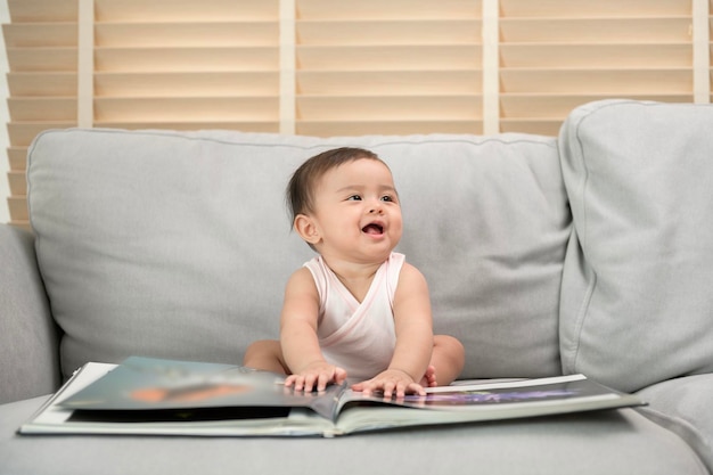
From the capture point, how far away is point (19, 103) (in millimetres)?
2027

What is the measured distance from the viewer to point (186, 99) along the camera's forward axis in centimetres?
201

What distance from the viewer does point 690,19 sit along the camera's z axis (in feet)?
6.55

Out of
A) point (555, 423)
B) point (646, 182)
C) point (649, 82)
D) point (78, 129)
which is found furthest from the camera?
point (649, 82)

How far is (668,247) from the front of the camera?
134 centimetres

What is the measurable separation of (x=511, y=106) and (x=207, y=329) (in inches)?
41.1

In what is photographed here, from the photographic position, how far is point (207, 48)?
2.03 meters

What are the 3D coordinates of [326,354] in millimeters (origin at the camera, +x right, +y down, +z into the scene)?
(-55, 214, 1349)

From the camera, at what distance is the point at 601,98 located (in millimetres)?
1991

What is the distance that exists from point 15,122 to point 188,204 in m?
0.83

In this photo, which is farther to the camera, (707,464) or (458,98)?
(458,98)

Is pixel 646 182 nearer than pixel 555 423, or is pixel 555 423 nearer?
pixel 555 423

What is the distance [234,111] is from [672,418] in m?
1.39

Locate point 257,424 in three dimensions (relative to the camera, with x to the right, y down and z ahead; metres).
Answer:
(-0.11, 0.21, 0.82)

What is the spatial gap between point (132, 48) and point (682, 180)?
4.76ft

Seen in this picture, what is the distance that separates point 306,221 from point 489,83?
2.82ft

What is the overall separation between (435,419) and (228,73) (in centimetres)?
143

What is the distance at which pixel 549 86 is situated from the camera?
2.00 metres

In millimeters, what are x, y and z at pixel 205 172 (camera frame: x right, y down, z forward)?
(-315, -136, 1547)

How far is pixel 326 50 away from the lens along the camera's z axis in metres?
2.01

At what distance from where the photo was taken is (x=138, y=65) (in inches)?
81.2

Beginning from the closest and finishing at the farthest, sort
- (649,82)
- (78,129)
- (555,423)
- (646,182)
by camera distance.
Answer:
1. (555,423)
2. (646,182)
3. (78,129)
4. (649,82)
